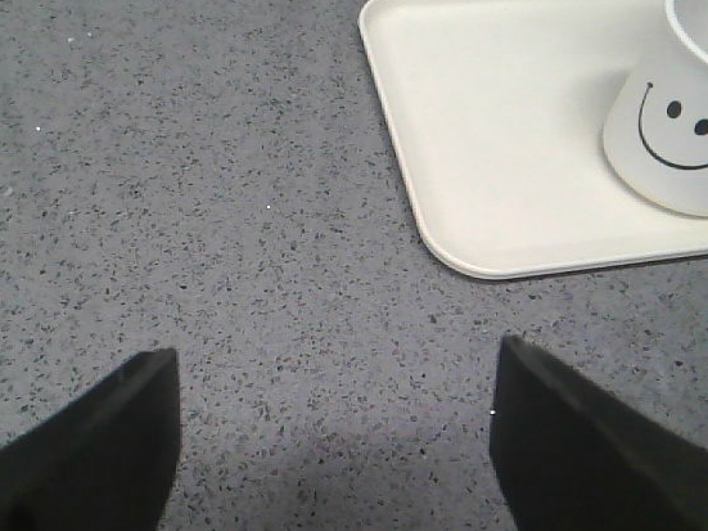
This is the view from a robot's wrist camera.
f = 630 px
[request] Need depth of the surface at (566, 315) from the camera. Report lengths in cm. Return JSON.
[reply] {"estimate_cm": 29.8}
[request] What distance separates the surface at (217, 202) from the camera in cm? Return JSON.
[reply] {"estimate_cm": 31.7}
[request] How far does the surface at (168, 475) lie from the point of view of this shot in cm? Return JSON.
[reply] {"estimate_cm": 10.7}
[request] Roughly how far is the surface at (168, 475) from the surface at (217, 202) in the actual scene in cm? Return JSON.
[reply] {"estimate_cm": 22.3}
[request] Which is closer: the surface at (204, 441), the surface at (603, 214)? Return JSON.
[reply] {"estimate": "surface at (204, 441)"}
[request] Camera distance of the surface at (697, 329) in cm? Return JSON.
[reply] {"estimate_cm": 30.0}
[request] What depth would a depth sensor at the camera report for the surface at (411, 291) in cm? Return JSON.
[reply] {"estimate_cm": 29.8}
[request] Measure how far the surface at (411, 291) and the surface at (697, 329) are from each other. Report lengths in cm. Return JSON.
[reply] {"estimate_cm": 13.3}
